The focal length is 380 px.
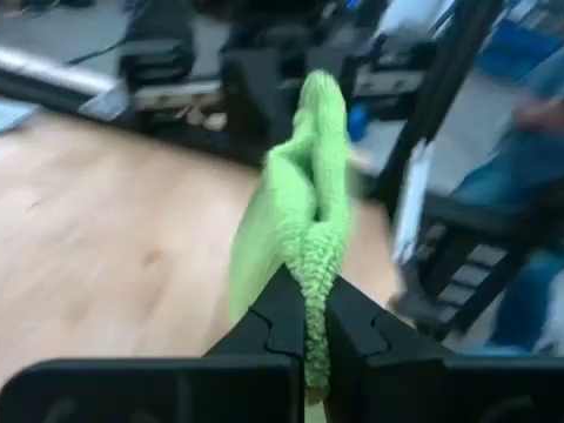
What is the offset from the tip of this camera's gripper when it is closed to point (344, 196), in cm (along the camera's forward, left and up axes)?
(0.4, -1.2, 2.4)

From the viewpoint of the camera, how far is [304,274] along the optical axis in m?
0.09

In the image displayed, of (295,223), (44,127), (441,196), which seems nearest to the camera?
(295,223)

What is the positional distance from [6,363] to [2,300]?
0.184ft

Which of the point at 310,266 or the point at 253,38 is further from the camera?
the point at 253,38

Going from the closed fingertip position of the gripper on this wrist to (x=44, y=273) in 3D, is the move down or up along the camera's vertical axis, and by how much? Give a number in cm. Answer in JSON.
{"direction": "down", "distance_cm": 3.1}

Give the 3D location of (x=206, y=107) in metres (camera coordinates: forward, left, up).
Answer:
(0.233, 0.047, 0.064)

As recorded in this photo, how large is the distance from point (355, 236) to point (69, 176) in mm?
342

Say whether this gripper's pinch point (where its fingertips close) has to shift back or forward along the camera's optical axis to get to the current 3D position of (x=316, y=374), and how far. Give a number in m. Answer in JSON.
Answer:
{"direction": "back", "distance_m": 0.029}

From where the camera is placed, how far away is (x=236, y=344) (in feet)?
0.20

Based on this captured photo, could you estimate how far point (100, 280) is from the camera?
1.029ft

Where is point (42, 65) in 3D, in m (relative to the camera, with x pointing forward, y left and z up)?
(0.620, 0.401, 0.245)

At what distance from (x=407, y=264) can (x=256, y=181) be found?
22.2cm

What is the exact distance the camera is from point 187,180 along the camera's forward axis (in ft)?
1.57

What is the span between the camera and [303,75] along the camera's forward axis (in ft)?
0.71

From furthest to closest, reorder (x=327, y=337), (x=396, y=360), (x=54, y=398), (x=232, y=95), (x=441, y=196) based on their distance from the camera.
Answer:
(x=441, y=196) → (x=232, y=95) → (x=327, y=337) → (x=396, y=360) → (x=54, y=398)

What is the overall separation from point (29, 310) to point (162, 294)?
97 millimetres

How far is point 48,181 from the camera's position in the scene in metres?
0.40

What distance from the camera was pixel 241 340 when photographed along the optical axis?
6.2 cm

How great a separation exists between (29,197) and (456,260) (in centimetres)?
55.8

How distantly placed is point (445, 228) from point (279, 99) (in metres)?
0.43

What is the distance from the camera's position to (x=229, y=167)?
53.3 cm

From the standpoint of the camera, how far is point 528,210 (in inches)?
23.22

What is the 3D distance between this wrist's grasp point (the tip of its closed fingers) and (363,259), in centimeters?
34.9

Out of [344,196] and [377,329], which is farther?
[344,196]

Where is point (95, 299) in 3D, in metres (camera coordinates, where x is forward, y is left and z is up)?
(0.297, 0.149, -0.070)

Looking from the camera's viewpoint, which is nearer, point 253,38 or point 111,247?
point 253,38
